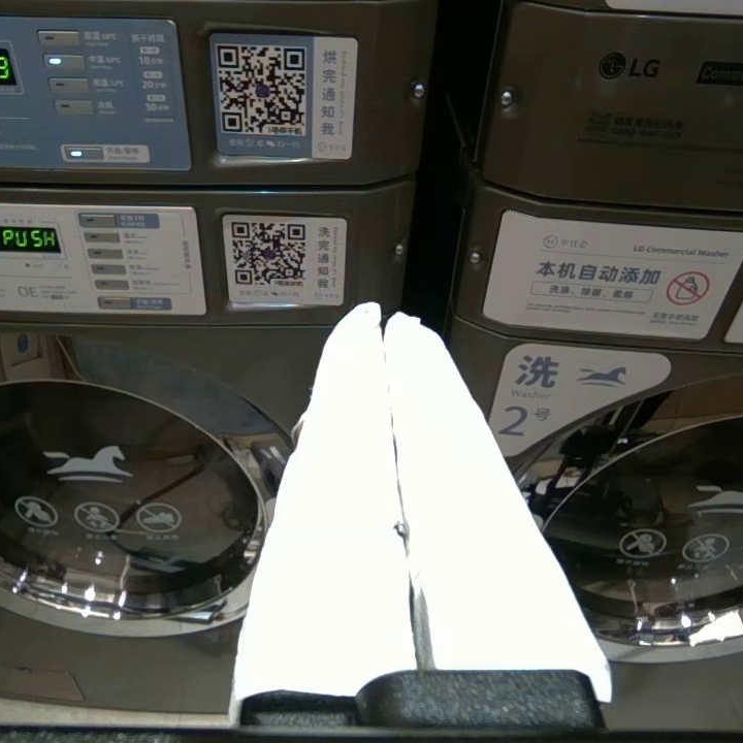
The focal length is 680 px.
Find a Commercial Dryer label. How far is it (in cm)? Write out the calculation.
Position in the image: (596, 277)
Edge pixels: (491, 266), (727, 288)
Apparent span = sqrt((727 - 491)^2 + (288 - 266)^2) = 237 px
Actual span ≈ 19.4 cm
Depth = focal length * actual span / apparent span = 680 * 19.4 / 237 = 55.7 cm
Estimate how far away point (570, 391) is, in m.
0.644
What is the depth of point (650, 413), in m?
0.665
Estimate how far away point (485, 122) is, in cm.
51.7
